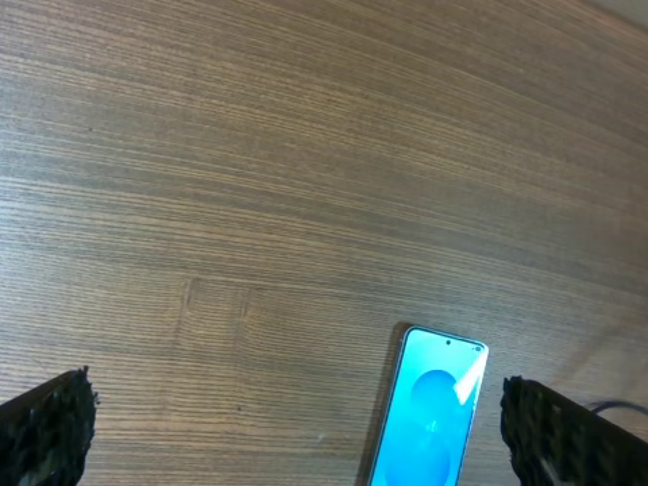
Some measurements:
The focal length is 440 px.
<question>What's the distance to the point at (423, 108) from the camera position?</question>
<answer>32.8 centimetres</answer>
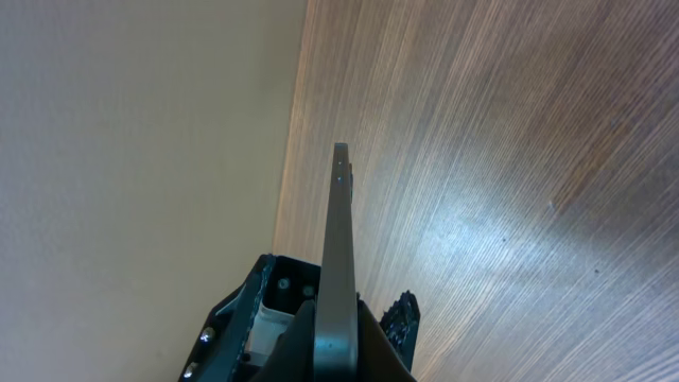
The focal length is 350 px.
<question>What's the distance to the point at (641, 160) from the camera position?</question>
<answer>26.1 centimetres</answer>
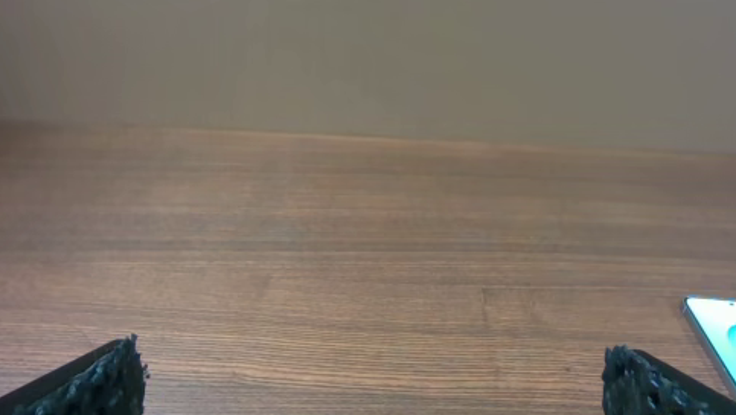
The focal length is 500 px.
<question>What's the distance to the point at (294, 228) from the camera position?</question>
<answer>45.2 centimetres</answer>
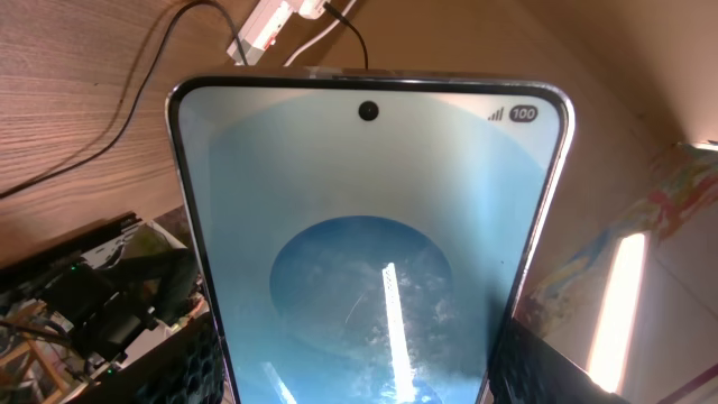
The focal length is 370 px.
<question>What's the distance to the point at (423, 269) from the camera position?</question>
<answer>8.1 centimetres</answer>
